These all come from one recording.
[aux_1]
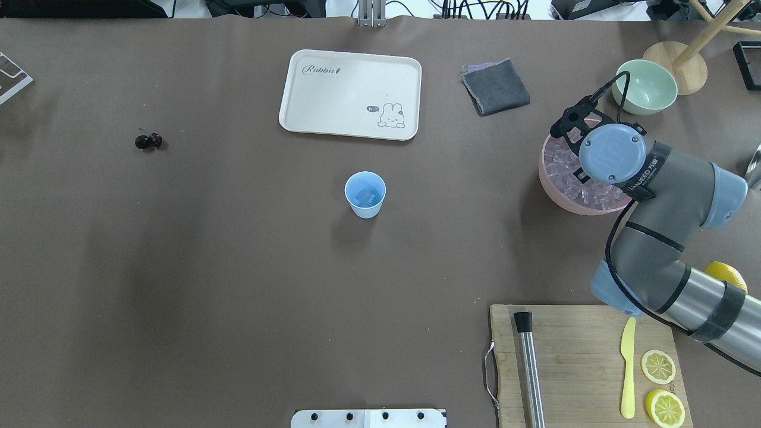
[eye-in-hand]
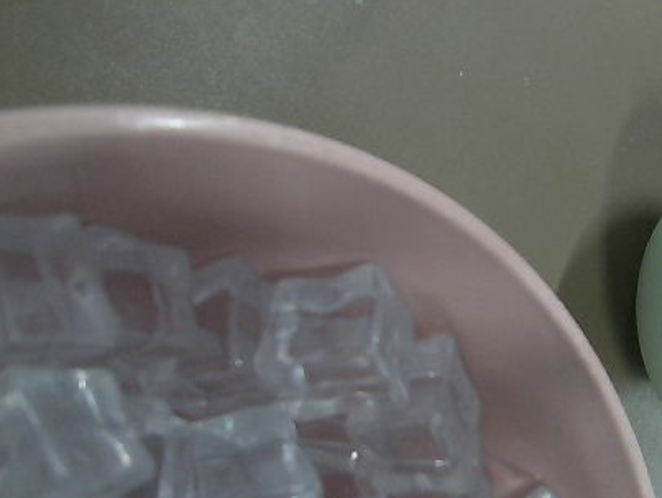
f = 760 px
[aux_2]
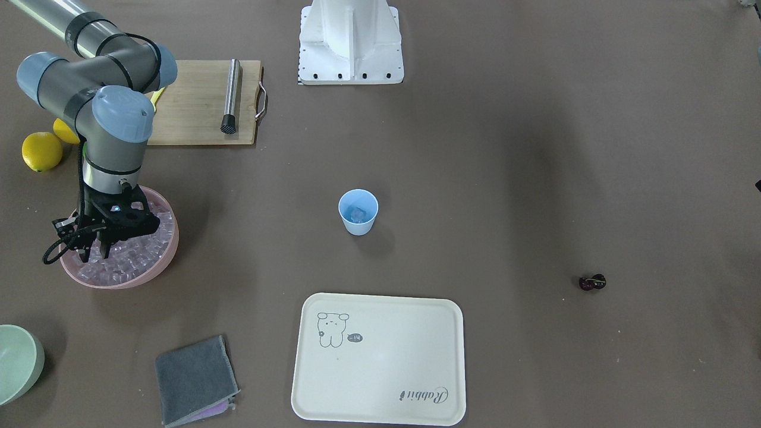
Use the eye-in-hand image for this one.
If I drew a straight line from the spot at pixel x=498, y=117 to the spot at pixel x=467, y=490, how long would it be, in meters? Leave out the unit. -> 0.147
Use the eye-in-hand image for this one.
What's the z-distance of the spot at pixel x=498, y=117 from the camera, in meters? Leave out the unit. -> 0.271
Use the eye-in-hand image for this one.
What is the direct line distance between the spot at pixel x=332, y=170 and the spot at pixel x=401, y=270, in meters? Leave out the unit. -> 0.033
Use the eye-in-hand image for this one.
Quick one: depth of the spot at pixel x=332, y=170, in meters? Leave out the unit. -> 0.139
